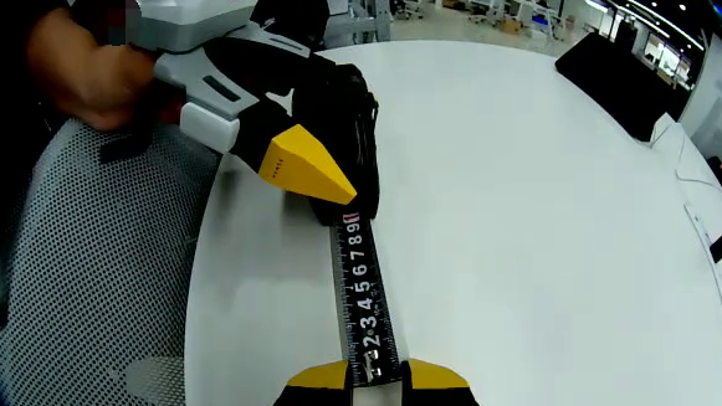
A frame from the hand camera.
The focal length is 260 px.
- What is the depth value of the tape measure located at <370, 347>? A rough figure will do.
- 11 centimetres
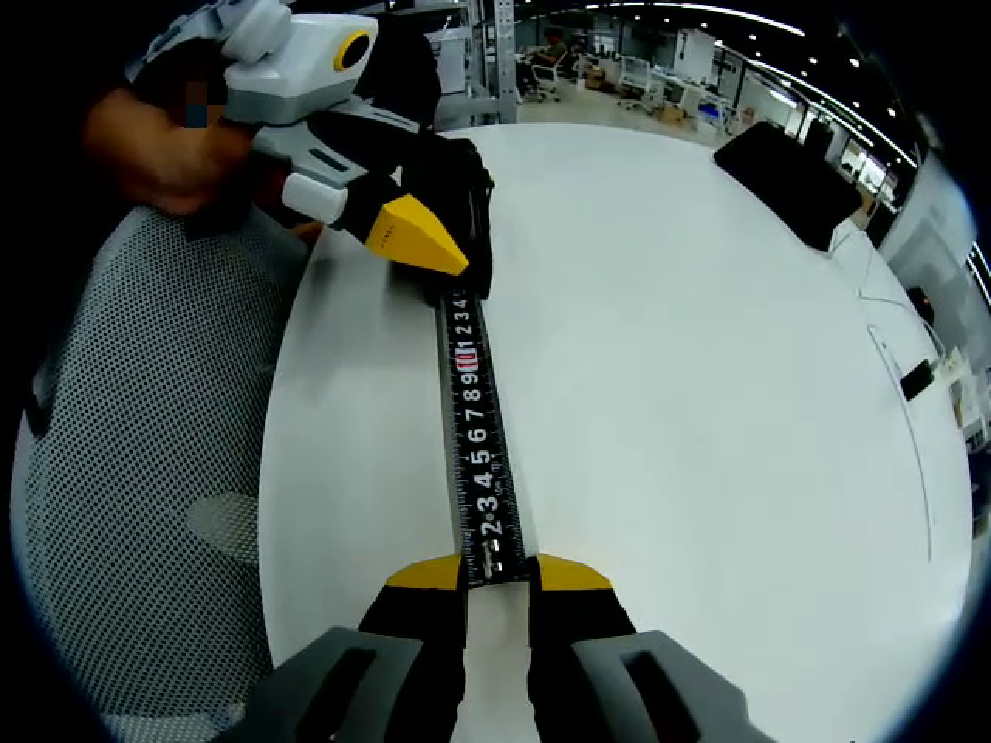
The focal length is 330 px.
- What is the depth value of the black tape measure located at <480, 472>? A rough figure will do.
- 12 centimetres
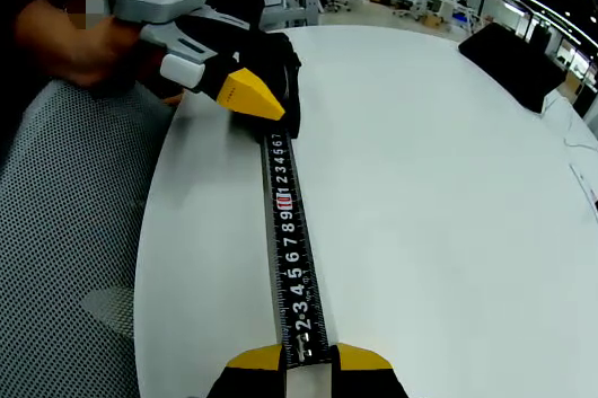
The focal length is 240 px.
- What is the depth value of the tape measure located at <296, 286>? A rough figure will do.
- 12 centimetres
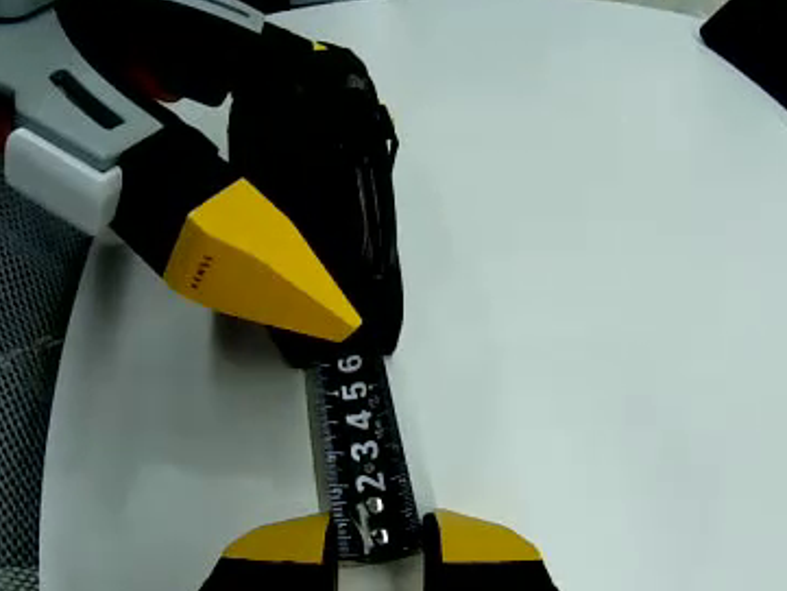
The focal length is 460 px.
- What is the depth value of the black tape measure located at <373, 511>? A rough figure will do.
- 11 centimetres
